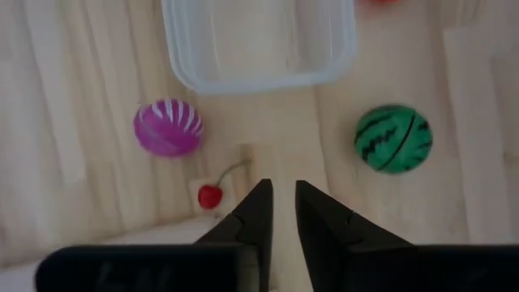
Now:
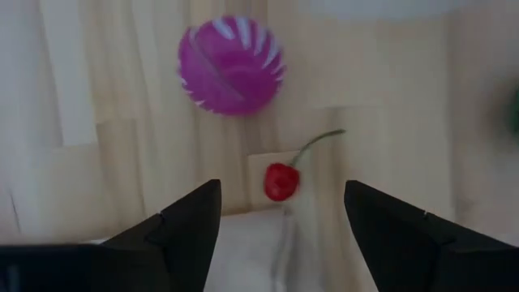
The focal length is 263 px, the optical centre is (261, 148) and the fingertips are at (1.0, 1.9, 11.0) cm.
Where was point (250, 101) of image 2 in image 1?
[183, 149]
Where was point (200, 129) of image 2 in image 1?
[156, 167]
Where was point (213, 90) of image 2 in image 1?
[158, 145]
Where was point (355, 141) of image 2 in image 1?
[259, 165]
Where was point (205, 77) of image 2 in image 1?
[151, 139]
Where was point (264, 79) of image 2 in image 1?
[188, 136]
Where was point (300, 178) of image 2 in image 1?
[223, 193]
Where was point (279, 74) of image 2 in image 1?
[199, 129]
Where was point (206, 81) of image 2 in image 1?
[152, 141]
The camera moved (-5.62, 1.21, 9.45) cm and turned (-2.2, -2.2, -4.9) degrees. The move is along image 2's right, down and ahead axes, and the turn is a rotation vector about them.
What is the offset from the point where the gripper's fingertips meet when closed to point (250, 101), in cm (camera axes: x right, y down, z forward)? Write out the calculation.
Match in image 1: (183, 149)
Lens distortion: small
Corrected for the turn = (183, 149) rotated by (2.2, 2.2, 4.9) degrees = (194, 133)
Parallax in x = 194 - 250 = -56 px
Pixels from centre = 194 - 261 = -67 px
Depth = (focal length × move right - pixels from centre × move ahead) / parallax = (263 × (-5.62) - (-67) × 9.45) / (-56) = (-1478.06 - (-633.15)) / (-56) = -844.91 / (-56) = 15.1 cm
Right of the camera = (x - centre x) × depth / focal length = (250 - 261) × 15.1 / 263 = -0.6 cm
Down from the camera = (y - centre y) × depth / focal length = (101 - 148) × 15.1 / 263 = -2.7 cm
Offset = (right, down, depth) - fingertips = (-0.6, -2.7, 15.1) - (1.0, 1.9, 11.0) = (-1.6, -4.6, 4.1) cm
Between the fingers? no
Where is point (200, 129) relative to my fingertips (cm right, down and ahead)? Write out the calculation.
Match in image 1: (156, 167)
Lens distortion: small
Corrected for the turn = (156, 167) rotated by (2.2, 2.2, 4.9) degrees = (167, 148)
Parallax in x = 167 - 200 = -33 px
Pixels from centre = 167 - 261 = -94 px
Depth = (focal length × move right - pixels from centre × move ahead) / parallax = (263 × (-5.62) - (-94) × 9.45) / (-33) = (-1478.06 - (-888.3)) / (-33) = -589.76 / (-33) = 17.9 cm
Right of the camera = (x - centre x) × depth / focal length = (200 - 261) × 17.9 / 263 = -4.2 cm
Down from the camera = (y - centre y) × depth / focal length = (129 - 148) × 17.9 / 263 = -1.3 cm
Offset = (right, down, depth) - fingertips = (-4.2, -1.3, 17.9) - (1.0, 1.9, 11.0) = (-5.2, -3.2, 6.9) cm
Between the fingers? no
